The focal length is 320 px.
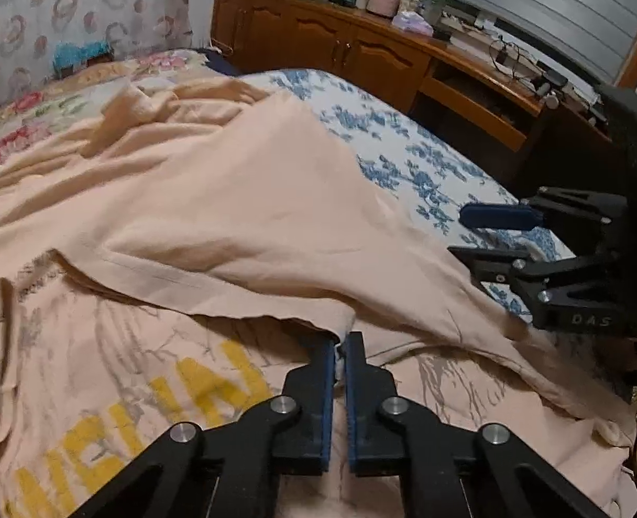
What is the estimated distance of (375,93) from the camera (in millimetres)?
1148

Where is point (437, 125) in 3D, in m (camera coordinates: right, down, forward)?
(0.475, -0.544, 1.171)

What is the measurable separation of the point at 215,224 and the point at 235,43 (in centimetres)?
186.6

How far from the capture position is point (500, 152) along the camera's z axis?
3.259 feet

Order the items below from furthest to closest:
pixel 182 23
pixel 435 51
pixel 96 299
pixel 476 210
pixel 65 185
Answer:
pixel 182 23
pixel 435 51
pixel 476 210
pixel 65 185
pixel 96 299

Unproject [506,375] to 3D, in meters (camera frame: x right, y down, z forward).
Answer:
(0.103, 0.064, 0.149)

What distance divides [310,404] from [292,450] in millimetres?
19

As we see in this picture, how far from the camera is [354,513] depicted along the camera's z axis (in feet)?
0.305

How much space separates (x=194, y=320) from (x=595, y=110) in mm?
1276

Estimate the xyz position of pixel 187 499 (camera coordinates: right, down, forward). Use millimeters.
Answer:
(-30, 53, 53)

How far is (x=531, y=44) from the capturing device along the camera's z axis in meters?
0.929

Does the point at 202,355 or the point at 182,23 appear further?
the point at 182,23

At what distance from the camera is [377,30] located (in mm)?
1000

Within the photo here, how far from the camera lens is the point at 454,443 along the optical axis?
0.066 meters

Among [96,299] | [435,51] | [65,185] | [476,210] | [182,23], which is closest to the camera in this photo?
[96,299]

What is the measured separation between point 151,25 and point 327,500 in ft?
6.647

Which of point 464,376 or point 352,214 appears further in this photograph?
point 352,214

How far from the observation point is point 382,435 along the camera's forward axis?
74mm

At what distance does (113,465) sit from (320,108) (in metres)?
0.304

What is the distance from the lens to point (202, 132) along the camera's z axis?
20.9 centimetres

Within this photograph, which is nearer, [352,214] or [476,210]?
[352,214]

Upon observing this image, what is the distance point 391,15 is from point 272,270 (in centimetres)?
156.8

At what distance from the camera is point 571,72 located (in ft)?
2.841
